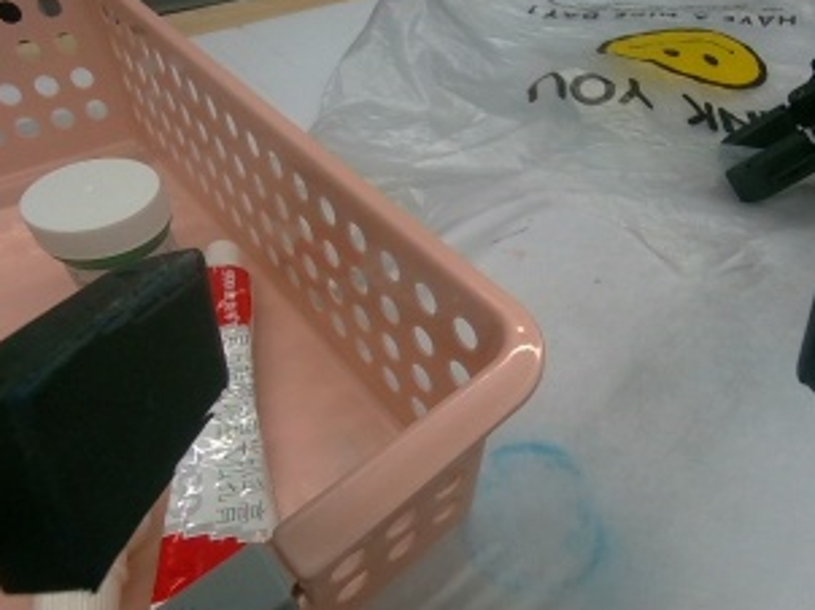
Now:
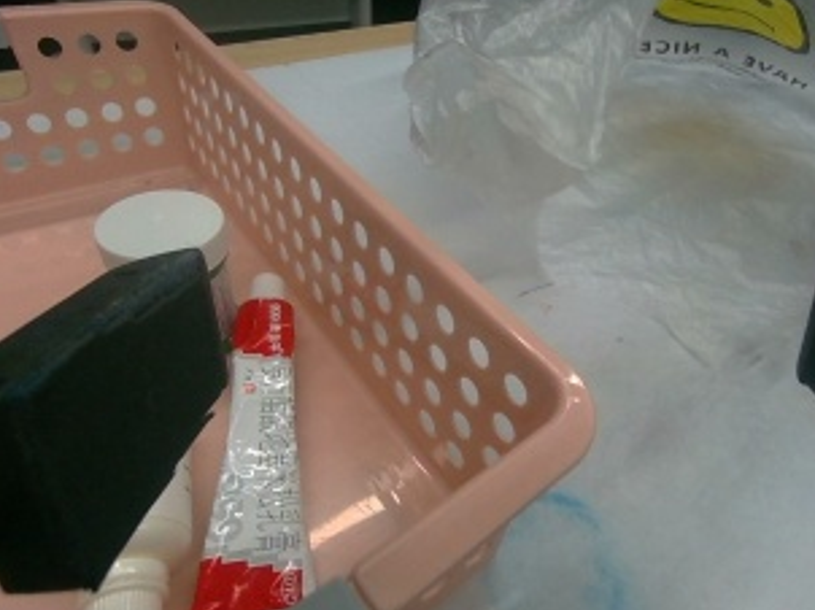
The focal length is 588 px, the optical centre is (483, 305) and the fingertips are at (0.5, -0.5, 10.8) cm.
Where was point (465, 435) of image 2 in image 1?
[426, 388]
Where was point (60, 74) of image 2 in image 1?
out of view
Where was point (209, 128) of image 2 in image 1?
[148, 94]
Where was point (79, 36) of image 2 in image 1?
out of view
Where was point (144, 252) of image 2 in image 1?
[75, 225]
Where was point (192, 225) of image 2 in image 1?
[126, 193]
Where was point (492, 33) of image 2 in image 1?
out of view
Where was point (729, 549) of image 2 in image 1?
[718, 485]
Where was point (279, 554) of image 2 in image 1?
[243, 525]
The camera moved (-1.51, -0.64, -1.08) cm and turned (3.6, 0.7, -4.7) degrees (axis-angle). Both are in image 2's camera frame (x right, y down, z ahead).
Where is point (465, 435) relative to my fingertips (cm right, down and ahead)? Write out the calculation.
Match in image 1: (426, 388)
Lens distortion: small
Corrected for the turn = (426, 388) rotated by (-3.6, -0.7, 4.7) degrees = (410, 421)
Shift in x = 410 - 465 = -55 px
Pixels from centre = 410 - 483 = -73 px
Depth = (focal length * move right - pixels from centre * move ahead) / shift = (588 * (-1.51) - (-73) * (-1.08)) / (-55) = (-887.88 - 78.84) / (-55) = -966.72 / (-55) = 17.6 cm
Right of the camera = (x - centre x) * depth / focal length = (465 - 483) * 17.6 / 588 = -0.5 cm
Down from the camera = (y - centre y) * depth / focal length = (435 - 305) * 17.6 / 588 = 3.9 cm
From the fingertips = (right, down, depth) - fingertips = (-0.5, 3.9, 17.6) - (0.5, -0.5, 10.8) = (-1.0, 4.4, 6.8) cm
If I closed now, would that point be between the fingertips? no
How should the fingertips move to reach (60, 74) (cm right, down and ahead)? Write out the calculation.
Match in image 1: out of view, so can't triangulate
Estimated depth ≈ 25.9 cm
Right of the camera ≈ -18.9 cm
Down from the camera ≈ -10.3 cm
From the fingertips = (right, down, depth) - fingertips = (-18.9, -10.3, 25.9) - (0.5, -0.5, 10.8) = (-19.4, -9.8, 15.1) cm
If I closed now, would that point be between the fingertips? no
